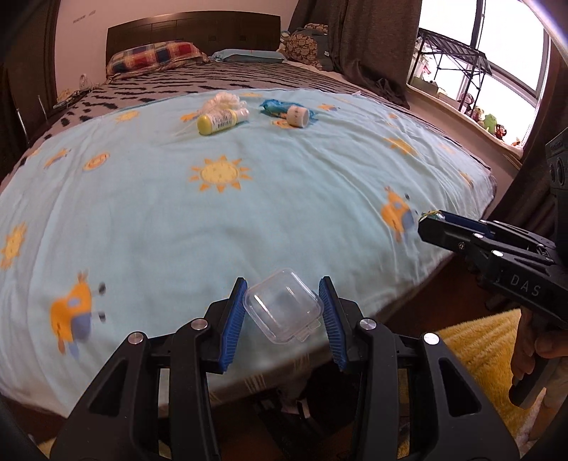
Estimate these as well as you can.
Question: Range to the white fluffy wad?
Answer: It's 0.286 meters away.

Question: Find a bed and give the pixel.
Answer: (248, 220)

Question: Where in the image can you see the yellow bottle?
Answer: (222, 120)

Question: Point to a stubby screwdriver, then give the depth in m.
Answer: I can't spot any stubby screwdriver.

